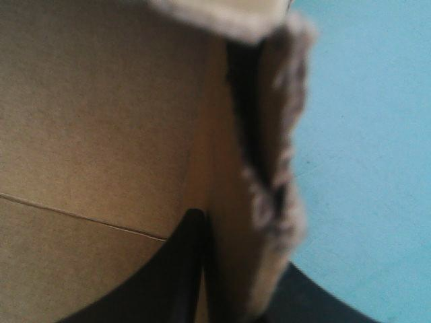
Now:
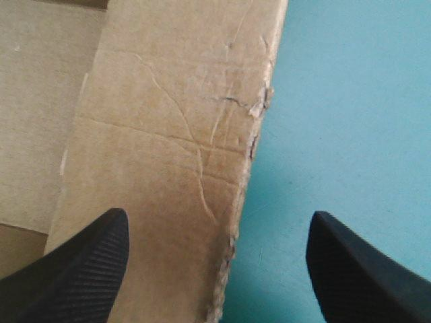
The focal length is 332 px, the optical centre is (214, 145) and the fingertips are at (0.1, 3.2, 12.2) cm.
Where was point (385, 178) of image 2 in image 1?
[407, 161]
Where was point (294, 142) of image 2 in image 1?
[314, 120]
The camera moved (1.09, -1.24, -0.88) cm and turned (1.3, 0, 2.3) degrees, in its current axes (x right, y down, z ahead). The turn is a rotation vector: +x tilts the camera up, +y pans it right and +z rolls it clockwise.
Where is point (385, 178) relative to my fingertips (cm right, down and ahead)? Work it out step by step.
In image 1: (407, 161)
Lens distortion: small
Corrected for the turn = (407, 161) rotated by (-1.3, 0, -2.3) degrees = (408, 161)
Shift in x = 408 - 385 = 23 px
Pixels from centre = 408 - 214 = 194 px
Depth = (focal length * move right - pixels from centre * move ahead) / shift = (332 * 1.09 - 194 * (-0.88)) / 23 = (361.88 - (-170.72)) / 23 = 532.6 / 23 = 23.2 cm
Right of the camera = (x - centre x) * depth / focal length = (385 - 214) * 23.2 / 332 = 11.9 cm
Down from the camera = (y - centre y) * depth / focal length = (178 - 145) * 23.2 / 332 = 2.3 cm
From the fingertips = (right, down, depth) - fingertips = (11.9, 2.3, 23.2) - (0.1, 3.2, 12.2) = (11.8, -0.9, 11.0) cm
Between the fingers? no
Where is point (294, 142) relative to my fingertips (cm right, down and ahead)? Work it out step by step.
In image 1: (314, 120)
Lens distortion: small
Corrected for the turn = (314, 120) rotated by (-1.3, 0, -2.3) degrees = (313, 124)
Shift in x = 313 - 294 = 19 px
Pixels from centre = 313 - 214 = 99 px
Depth = (focal length * move right - pixels from centre * move ahead) / shift = (332 * 1.09 - 99 * (-0.88)) / 19 = (361.88 - (-87.12)) / 19 = 449 / 19 = 23.6 cm
Right of the camera = (x - centre x) * depth / focal length = (294 - 214) * 23.6 / 332 = 5.7 cm
Down from the camera = (y - centre y) * depth / focal length = (142 - 145) * 23.6 / 332 = -0.2 cm
From the fingertips = (right, down, depth) - fingertips = (5.7, -0.2, 23.6) - (0.1, 3.2, 12.2) = (5.6, -3.4, 11.4) cm
Between the fingers? no
